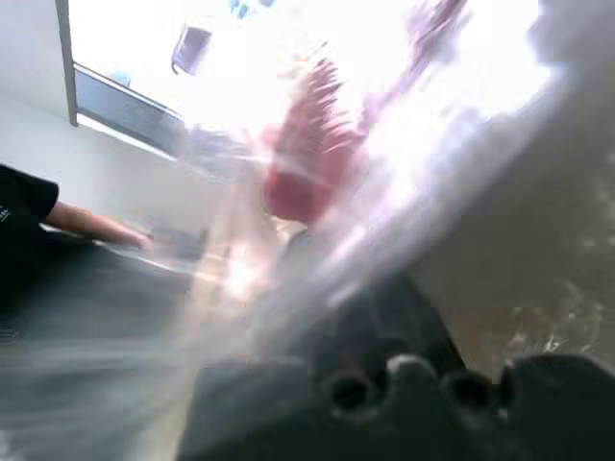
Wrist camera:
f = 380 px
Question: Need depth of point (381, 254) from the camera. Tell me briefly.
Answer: From the viewpoint of this photo, point (381, 254) is 5.3 inches away.

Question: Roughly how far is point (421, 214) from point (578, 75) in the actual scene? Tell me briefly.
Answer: From point (421, 214) to point (578, 75) it is 2.4 inches.

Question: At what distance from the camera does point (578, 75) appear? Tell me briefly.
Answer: In camera coordinates, point (578, 75) has a depth of 4.4 inches.

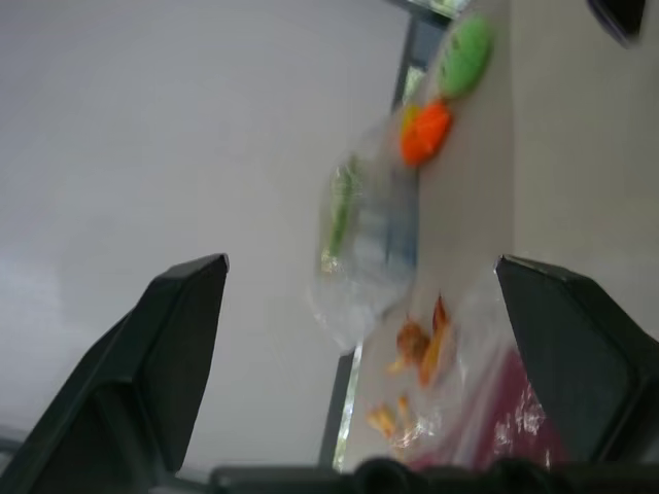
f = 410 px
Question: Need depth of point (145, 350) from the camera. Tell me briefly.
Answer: From the viewpoint of this photo, point (145, 350) is 2.5 inches away.

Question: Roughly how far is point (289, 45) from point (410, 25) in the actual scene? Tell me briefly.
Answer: From point (289, 45) to point (410, 25) it is 11.9 inches.

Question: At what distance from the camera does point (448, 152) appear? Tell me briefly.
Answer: In camera coordinates, point (448, 152) has a depth of 20.1 inches.

